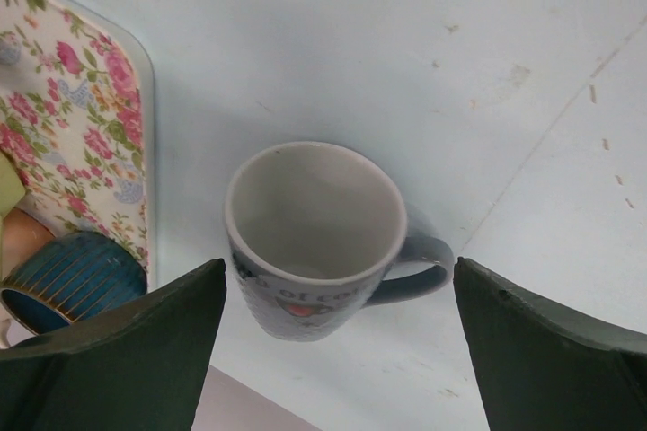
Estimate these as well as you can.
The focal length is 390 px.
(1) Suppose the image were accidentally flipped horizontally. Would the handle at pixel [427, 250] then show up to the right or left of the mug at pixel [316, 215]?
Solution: left
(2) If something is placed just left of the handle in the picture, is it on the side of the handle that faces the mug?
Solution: yes
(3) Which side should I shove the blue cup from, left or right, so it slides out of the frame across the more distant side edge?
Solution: left
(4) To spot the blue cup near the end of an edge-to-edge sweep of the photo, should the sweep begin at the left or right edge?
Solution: right
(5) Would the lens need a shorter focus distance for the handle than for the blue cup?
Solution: yes
